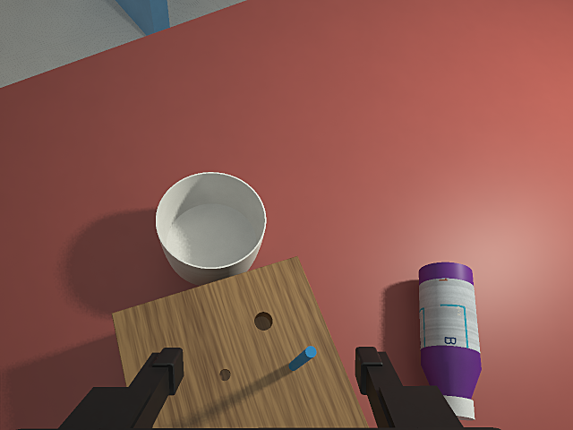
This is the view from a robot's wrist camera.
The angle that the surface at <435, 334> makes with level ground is 55°.
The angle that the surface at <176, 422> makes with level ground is 0°.
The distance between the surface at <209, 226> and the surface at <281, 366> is 0.15 meters.
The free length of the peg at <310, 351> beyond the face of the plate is 0.06 meters.
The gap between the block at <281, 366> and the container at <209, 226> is 0.01 meters.
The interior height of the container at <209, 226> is 0.05 meters.
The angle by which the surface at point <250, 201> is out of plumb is 2°.
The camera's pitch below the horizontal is 60°.
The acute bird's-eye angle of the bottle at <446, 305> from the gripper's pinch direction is 82°.
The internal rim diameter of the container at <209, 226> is 0.09 meters.
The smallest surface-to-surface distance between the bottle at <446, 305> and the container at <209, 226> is 0.15 meters.
